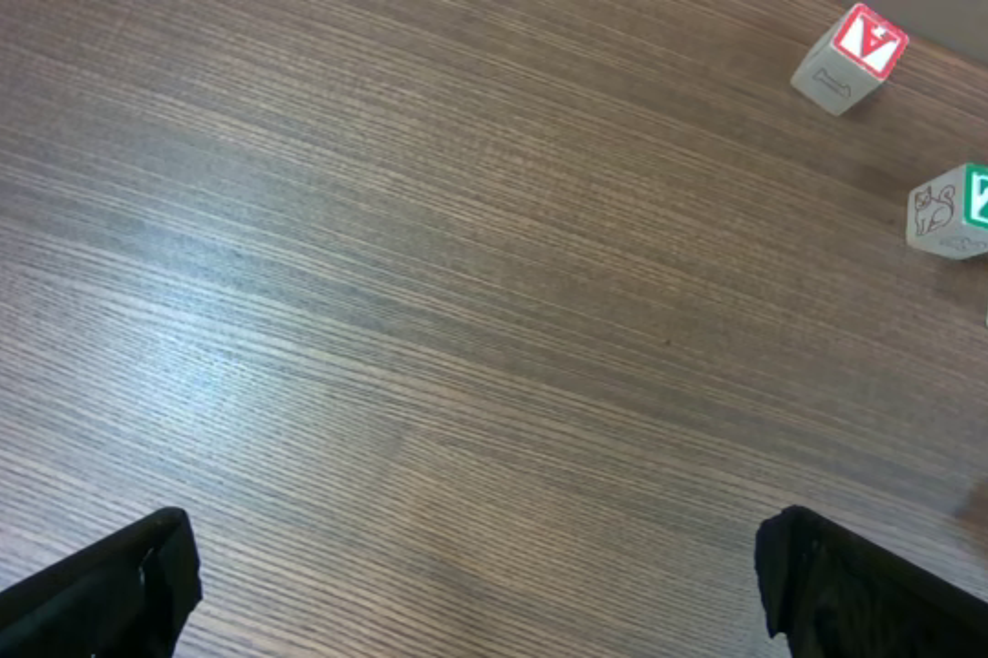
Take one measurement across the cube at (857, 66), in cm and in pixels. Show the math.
Physical span ≈ 3.4 cm
Opposite edges: (820, 39), (881, 83)
Span in the image = √((881 − 820)² + (83 − 39)²) = 75 px
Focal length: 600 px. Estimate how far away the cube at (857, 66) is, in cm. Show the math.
Depth = focal length × physical span / span in the image = 600 × 3.4 / 75 = 27.2 cm
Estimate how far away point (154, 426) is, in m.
0.225
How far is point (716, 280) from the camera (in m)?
0.265
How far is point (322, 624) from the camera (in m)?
0.218
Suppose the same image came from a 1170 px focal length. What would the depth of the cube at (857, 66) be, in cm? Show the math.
Depth = focal length × physical span / span in the image = 1170 × 3.4 / 75 = 53.0 cm
